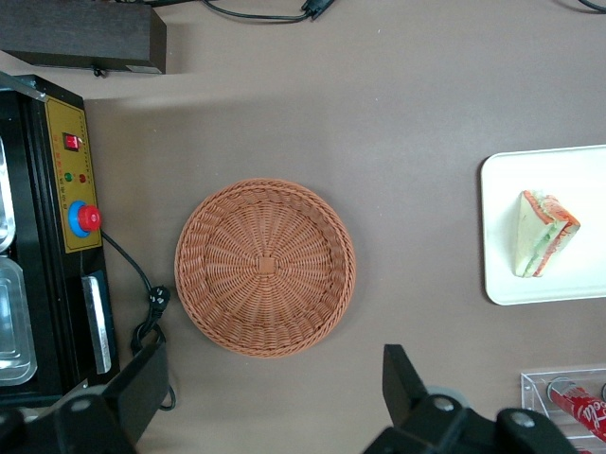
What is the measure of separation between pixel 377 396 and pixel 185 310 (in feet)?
1.251

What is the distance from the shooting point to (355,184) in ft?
2.085

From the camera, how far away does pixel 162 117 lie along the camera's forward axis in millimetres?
627

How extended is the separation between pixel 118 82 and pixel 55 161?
186 mm

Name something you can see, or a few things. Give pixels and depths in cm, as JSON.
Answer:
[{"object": "sandwich", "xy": [542, 232], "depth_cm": 55.7}, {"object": "round reddish-brown wicker basket", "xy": [266, 268], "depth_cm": 63.0}, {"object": "cream tray", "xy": [502, 218], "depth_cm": 63.6}]

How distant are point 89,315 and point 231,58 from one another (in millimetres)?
471

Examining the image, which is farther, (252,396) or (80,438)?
(252,396)

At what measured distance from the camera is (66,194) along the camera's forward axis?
0.543 metres

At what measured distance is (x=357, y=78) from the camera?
0.621 metres

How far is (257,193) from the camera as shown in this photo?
597 mm

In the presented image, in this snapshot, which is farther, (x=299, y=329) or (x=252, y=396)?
(x=252, y=396)

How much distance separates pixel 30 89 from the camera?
49.1 cm

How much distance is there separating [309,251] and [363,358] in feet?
0.729

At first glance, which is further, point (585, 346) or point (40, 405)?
point (585, 346)

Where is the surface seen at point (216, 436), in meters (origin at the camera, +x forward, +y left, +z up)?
(0.675, 0.165, -0.379)

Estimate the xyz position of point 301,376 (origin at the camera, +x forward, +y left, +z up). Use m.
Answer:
(0.664, 0.007, -0.263)

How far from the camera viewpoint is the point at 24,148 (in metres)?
0.500

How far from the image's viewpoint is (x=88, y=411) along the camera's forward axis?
0.101 m
